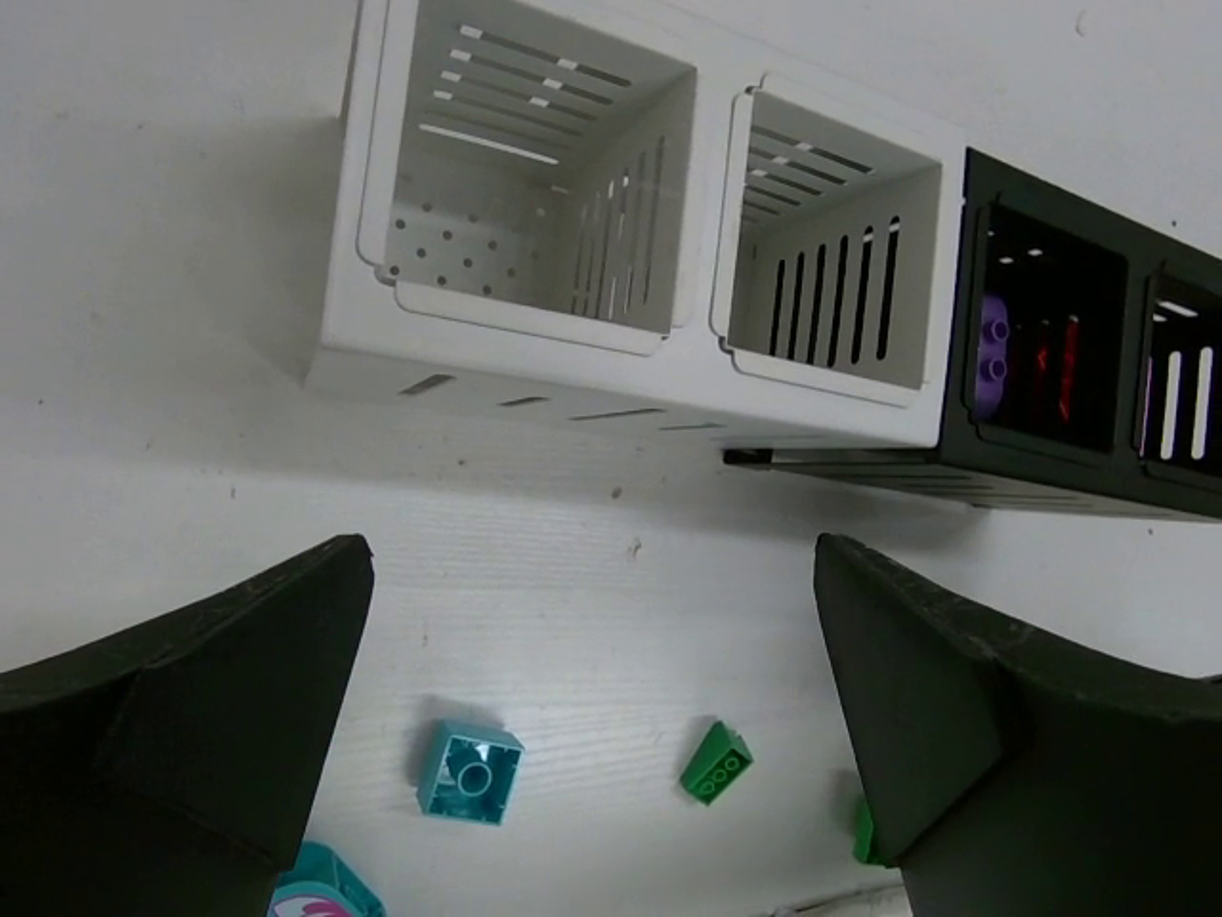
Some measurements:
The green two-stud lego seen at column 718, row 763 — how wide is it in reality? Round it. Don't use digits.
Answer: Two centimetres.
which is deeper the green two-stud lego seen at column 718, row 763 or the white slatted container seen at column 548, row 234
Answer: The green two-stud lego.
Compute the norm of the vector from the purple lego seen at column 995, row 342 to the green two-stud lego seen at column 718, row 763. Round it. Don't use digits.
Answer: Twenty-two centimetres.
